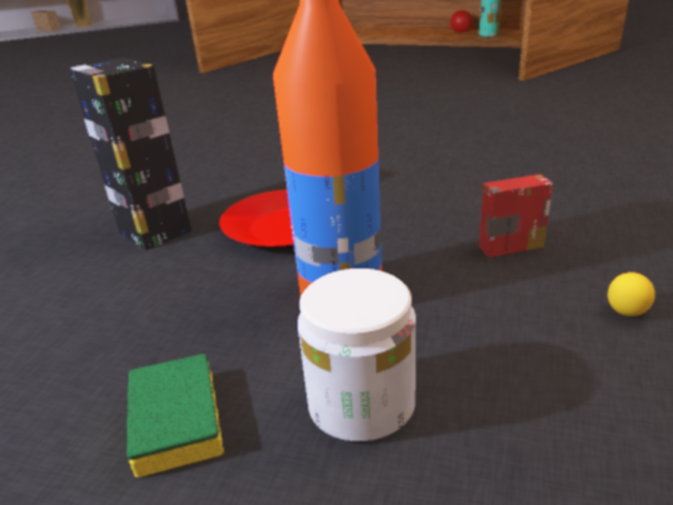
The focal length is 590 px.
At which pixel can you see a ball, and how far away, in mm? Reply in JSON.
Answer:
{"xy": [631, 294], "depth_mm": 544}

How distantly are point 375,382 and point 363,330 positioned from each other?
0.152 feet

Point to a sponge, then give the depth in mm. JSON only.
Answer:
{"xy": [171, 416], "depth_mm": 462}

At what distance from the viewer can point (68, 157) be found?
1.064 meters

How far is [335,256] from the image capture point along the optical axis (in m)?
0.563

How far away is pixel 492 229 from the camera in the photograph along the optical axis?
0.665 meters

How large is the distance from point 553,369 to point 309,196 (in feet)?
0.881

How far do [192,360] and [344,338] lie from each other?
17.7 centimetres

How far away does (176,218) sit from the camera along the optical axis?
76.8 cm

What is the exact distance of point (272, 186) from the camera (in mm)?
904

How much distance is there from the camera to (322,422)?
0.457 m

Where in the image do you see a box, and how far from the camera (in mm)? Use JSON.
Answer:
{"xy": [514, 214], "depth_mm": 663}

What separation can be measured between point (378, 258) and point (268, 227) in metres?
0.229

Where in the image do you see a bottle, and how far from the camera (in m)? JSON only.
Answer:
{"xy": [328, 135], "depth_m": 0.504}

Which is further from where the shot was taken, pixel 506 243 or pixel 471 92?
pixel 471 92

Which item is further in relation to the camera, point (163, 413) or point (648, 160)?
point (648, 160)

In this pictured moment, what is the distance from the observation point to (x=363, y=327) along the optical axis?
1.320 ft

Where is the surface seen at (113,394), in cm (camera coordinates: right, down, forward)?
(-19.5, 12.5, 52.7)

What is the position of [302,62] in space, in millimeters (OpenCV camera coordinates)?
(-27, -152, 487)

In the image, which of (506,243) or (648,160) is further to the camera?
(648,160)

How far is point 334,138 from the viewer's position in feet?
1.660
